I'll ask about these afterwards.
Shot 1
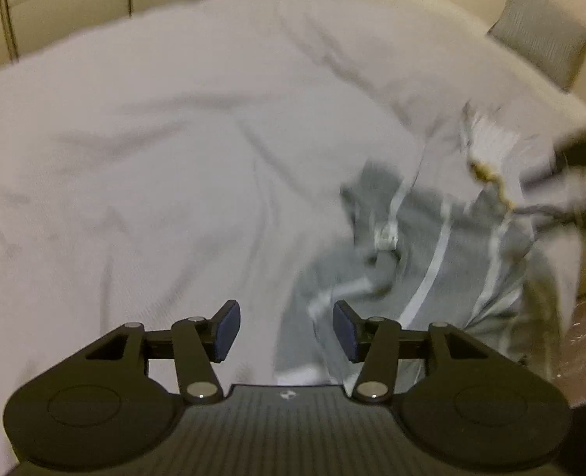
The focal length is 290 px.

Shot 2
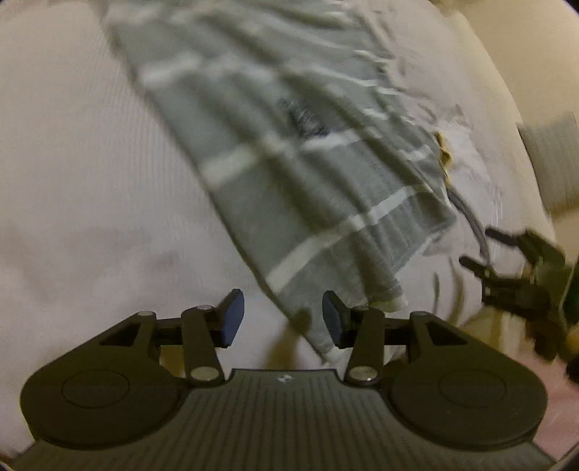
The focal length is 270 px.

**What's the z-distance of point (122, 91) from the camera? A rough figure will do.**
Around 139 mm.

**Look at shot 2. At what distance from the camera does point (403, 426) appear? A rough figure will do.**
Estimated at 41 mm.

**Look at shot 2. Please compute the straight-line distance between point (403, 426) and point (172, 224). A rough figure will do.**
Close to 146 mm.

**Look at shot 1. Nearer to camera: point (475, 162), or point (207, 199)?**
The closer one is point (207, 199).

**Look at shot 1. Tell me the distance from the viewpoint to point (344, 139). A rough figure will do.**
Around 427 mm.

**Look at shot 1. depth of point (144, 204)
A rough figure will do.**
Maybe 305 mm.

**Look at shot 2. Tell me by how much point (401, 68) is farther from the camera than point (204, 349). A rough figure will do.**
Just about 374 mm.

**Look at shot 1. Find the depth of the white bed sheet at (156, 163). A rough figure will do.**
339 mm.

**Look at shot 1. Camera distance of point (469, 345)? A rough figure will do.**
It's about 74 mm away.

